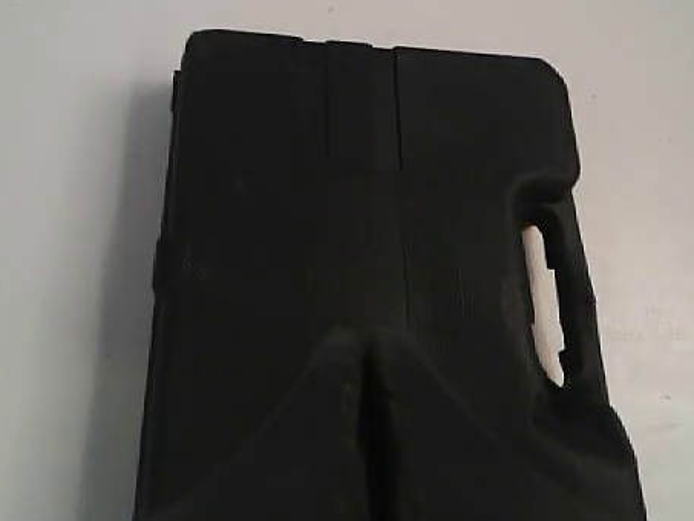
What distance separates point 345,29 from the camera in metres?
0.476

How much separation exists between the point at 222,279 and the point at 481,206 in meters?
0.134

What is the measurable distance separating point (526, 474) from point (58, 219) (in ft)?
1.195

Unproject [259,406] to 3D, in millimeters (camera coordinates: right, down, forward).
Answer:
(-36, 60, 315)

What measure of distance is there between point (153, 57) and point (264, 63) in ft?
0.312

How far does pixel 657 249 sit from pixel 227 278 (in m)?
0.271

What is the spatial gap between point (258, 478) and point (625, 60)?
0.503m

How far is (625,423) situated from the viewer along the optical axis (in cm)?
41.2

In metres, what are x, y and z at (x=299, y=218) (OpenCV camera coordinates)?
(-0.022, -0.020, 0.352)

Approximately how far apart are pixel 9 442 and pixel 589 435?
0.856 feet

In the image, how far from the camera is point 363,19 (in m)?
0.482

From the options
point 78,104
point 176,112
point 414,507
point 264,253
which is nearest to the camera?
point 414,507

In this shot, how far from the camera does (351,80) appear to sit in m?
0.389

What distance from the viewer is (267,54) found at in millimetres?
387

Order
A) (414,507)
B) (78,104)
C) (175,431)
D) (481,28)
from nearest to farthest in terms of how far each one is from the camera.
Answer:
(414,507), (175,431), (78,104), (481,28)

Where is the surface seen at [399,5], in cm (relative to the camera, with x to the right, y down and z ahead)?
(3.5, -17.0, 49.1)

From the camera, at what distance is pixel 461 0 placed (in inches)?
19.77

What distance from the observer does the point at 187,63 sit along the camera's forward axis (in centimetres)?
37.7

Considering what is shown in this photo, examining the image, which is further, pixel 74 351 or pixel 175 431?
pixel 74 351

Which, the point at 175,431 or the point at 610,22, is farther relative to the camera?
the point at 610,22

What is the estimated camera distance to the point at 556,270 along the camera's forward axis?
0.376m

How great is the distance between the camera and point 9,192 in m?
0.398
